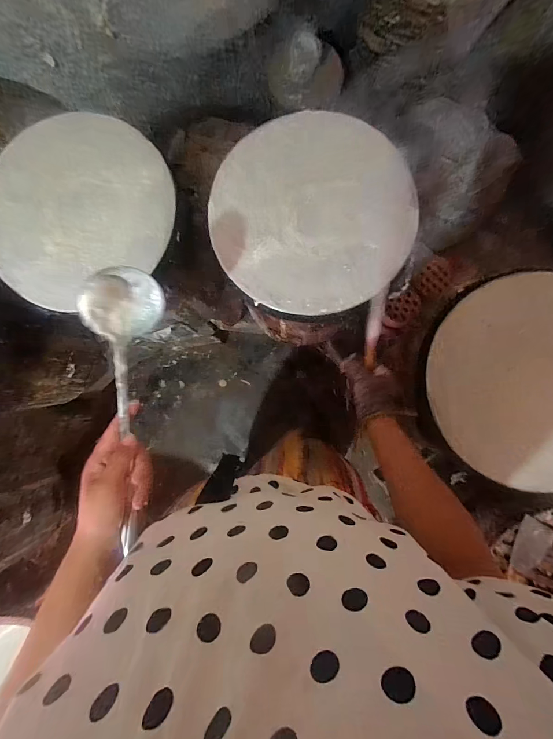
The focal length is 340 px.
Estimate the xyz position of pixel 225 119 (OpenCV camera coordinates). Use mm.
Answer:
(-197, -964, 1321)

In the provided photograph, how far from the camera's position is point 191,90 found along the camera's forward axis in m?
1.19

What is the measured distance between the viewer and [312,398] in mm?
1492

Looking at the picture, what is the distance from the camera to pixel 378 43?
3.579ft

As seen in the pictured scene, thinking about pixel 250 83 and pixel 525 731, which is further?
pixel 250 83

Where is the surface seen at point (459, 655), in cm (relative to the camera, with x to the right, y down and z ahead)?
(10.6, 16.7, 19.8)

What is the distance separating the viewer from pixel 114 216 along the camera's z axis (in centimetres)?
64.8

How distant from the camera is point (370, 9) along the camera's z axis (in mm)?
1044

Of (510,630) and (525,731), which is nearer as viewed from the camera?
(525,731)

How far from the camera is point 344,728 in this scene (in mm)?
171

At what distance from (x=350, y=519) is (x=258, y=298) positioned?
43.9 centimetres

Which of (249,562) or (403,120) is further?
(403,120)

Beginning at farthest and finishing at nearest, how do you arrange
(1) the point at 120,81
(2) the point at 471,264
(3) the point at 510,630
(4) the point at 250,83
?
1. (2) the point at 471,264
2. (4) the point at 250,83
3. (1) the point at 120,81
4. (3) the point at 510,630

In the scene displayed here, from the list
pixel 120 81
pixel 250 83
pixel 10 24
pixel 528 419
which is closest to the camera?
pixel 528 419

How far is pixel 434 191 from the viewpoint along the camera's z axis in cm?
133.2

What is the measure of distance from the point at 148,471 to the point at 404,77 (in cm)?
143.2

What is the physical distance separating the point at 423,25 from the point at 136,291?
4.100 ft

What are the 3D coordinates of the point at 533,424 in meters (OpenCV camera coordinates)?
(0.474, 0.101, 0.633)

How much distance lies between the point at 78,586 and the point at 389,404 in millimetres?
496

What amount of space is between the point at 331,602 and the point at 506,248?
168.2 cm

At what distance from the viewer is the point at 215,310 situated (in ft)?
3.83

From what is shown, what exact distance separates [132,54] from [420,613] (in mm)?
1432

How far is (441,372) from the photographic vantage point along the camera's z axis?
62.8 cm
